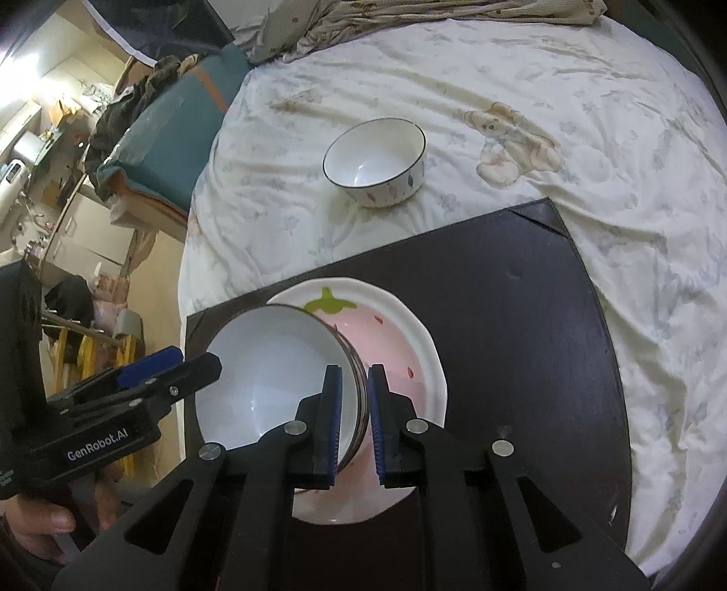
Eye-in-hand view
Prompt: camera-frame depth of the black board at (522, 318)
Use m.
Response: 0.197 meters

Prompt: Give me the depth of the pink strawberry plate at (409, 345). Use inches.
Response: 7.6 inches

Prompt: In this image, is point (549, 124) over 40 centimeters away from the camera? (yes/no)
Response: no

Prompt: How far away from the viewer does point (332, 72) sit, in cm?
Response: 47.9 centimeters

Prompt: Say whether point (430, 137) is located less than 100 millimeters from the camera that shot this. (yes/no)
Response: no

